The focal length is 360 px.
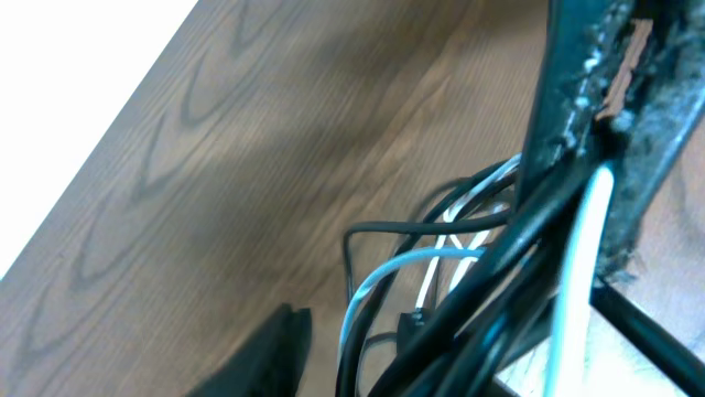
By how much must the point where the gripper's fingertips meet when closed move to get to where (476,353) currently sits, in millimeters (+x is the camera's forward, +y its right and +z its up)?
(-36, 21, 8)

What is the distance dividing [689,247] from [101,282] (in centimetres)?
51.8

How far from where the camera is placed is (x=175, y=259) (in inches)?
13.91

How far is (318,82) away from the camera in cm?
37.9

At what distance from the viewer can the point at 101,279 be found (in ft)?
1.201

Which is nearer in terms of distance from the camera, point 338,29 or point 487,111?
point 487,111

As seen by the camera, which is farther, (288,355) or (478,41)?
(478,41)

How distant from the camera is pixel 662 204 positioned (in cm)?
27.1

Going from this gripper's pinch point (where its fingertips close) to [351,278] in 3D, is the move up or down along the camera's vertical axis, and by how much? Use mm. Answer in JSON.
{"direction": "down", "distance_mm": 34}

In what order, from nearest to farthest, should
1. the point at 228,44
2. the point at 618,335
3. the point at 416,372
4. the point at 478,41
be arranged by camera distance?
the point at 416,372, the point at 618,335, the point at 478,41, the point at 228,44

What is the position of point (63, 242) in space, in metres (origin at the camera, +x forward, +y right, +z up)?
(0.392, -0.324, -0.048)

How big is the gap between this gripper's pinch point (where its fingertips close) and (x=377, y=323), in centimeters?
20.9

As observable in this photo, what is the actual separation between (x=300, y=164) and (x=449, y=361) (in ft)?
1.000

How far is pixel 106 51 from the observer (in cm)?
39.8

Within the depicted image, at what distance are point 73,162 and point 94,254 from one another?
0.119 metres

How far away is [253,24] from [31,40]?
216 millimetres

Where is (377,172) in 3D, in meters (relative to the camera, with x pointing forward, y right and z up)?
(0.333, 0.020, 0.024)

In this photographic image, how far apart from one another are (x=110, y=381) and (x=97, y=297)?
0.084 metres

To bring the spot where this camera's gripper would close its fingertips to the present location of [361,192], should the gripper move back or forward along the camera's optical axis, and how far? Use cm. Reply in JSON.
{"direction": "forward", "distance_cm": 23.5}

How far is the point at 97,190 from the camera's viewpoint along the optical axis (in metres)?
0.404

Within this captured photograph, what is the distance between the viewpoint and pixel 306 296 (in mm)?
312

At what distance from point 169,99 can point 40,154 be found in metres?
0.145

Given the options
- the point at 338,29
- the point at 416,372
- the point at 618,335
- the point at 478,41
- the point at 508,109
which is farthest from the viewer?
the point at 338,29

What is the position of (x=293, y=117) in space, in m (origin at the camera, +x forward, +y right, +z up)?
(0.373, -0.064, 0.085)

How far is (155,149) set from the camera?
1.320 ft

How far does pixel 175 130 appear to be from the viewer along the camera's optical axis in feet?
1.326

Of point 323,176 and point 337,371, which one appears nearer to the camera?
point 337,371
